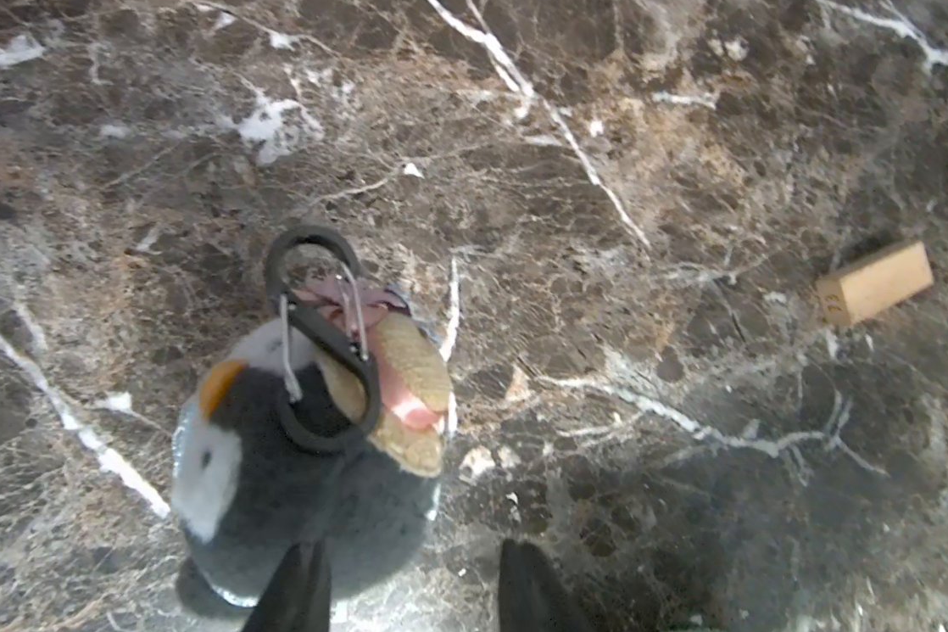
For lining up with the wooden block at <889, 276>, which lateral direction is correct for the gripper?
Right
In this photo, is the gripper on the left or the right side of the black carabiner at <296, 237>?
Right
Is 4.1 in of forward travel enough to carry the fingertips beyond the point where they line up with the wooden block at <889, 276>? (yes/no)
No
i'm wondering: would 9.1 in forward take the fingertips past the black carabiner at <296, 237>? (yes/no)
Yes
